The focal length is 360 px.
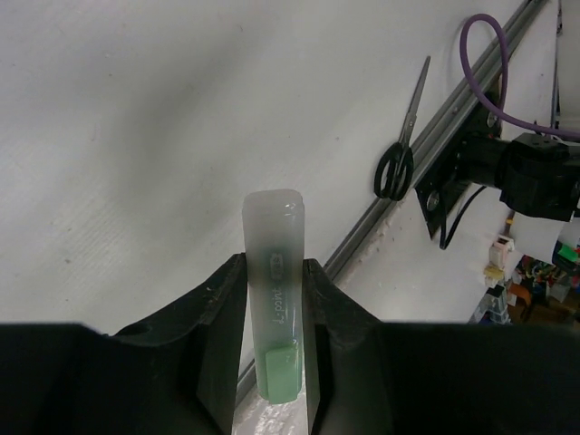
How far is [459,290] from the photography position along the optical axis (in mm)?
675

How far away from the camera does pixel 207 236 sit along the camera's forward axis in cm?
26.7

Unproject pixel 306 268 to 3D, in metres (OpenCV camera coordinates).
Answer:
(0.007, 0.016, 0.127)

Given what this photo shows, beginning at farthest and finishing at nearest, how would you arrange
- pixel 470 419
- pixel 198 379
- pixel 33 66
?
1. pixel 33 66
2. pixel 198 379
3. pixel 470 419

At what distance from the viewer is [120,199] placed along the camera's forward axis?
0.22 meters

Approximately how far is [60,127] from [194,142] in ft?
0.25

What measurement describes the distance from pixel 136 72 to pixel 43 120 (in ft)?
0.18

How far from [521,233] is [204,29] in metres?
0.73

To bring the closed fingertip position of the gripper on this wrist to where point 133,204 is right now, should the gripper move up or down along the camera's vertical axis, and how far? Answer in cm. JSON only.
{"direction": "up", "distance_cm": 2.9}

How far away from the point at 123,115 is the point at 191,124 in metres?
0.04

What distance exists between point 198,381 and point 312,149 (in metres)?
0.26

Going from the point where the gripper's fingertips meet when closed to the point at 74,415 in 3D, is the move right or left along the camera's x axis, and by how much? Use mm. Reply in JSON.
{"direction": "left", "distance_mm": 16}

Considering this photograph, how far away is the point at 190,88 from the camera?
0.726ft

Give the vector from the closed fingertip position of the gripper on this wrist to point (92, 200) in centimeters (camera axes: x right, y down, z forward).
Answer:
(-10.8, -3.0, 5.6)

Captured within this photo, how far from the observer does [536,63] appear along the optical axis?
560 millimetres

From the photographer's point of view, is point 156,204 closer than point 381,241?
Yes

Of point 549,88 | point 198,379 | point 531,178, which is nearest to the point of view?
point 198,379

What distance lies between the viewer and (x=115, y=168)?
208mm

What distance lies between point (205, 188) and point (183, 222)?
0.03 metres

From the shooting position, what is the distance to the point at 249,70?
0.24 metres

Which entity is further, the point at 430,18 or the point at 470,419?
the point at 430,18

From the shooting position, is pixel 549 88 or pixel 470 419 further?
pixel 549 88

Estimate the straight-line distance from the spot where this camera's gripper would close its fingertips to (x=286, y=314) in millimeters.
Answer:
23

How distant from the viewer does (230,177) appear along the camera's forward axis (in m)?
0.26

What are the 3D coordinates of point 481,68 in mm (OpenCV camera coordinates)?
(251, -198, 450)

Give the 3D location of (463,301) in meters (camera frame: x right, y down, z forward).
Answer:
(0.362, 0.160, 0.719)

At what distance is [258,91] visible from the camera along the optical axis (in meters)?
0.25
